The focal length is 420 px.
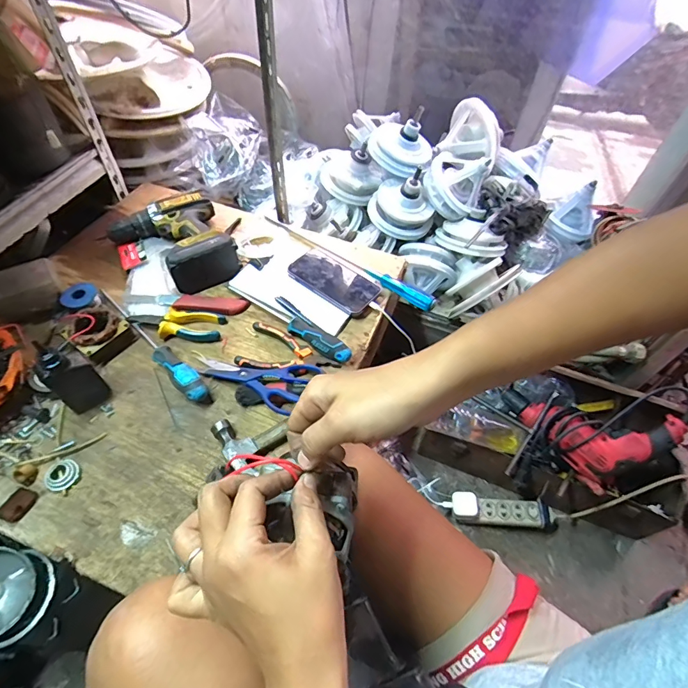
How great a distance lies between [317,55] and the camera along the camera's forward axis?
3.639 feet

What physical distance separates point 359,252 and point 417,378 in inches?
22.75

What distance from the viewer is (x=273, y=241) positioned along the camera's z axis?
800mm

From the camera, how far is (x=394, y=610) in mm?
410

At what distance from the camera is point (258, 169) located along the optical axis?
3.379ft

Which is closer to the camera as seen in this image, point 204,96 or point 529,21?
point 529,21

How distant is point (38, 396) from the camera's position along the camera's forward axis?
23.26 inches

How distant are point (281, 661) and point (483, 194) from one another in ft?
2.79

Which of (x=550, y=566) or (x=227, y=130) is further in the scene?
(x=227, y=130)

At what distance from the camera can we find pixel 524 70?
0.89m

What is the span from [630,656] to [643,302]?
0.664 feet

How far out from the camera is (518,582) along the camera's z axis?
461mm

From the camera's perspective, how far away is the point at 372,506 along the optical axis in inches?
17.19

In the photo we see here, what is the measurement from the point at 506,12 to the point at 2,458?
108.5cm

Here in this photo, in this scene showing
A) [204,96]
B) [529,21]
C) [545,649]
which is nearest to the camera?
[545,649]

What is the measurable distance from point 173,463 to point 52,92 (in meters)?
0.77

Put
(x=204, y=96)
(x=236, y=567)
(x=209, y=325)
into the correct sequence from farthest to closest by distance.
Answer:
(x=204, y=96) > (x=209, y=325) > (x=236, y=567)

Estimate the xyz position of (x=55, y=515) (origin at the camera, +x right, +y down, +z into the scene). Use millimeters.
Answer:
(-350, 207, 508)

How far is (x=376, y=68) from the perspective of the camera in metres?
1.10

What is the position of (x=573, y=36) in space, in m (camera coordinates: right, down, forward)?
(0.442, -0.592, 0.805)

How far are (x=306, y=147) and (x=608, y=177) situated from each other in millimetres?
2053

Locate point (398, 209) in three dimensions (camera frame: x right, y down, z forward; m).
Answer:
(0.113, -0.278, 0.864)

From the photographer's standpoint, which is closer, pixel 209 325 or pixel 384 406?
pixel 384 406
